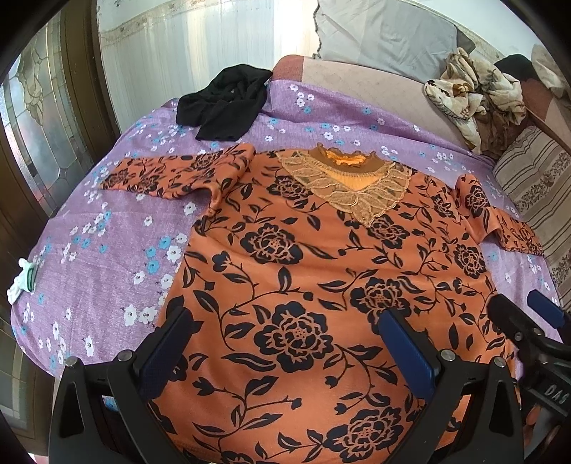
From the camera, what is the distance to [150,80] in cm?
67.7

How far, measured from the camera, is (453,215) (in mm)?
333

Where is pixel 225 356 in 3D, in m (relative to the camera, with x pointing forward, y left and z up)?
(0.186, 0.057, -0.107)

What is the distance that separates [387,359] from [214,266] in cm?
21.6

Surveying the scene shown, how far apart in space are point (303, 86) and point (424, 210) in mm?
467

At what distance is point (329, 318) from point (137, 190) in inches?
15.94

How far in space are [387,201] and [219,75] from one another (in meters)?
0.663

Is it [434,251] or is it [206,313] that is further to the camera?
[434,251]

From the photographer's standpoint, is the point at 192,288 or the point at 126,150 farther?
the point at 126,150

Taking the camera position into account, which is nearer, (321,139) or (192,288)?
(192,288)

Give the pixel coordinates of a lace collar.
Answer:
(364,201)

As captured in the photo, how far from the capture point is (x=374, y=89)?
19.56 inches

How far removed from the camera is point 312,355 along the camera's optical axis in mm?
190

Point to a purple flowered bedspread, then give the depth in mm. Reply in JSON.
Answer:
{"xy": [107, 228], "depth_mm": 293}

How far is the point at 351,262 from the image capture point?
0.265 meters

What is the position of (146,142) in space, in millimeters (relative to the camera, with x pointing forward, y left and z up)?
(494, 400, 296)

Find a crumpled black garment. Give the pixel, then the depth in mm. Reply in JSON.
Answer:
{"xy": [225, 104], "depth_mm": 481}

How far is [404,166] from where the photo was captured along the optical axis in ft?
1.332

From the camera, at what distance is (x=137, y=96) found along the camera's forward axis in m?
0.731

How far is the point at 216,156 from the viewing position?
1.319ft
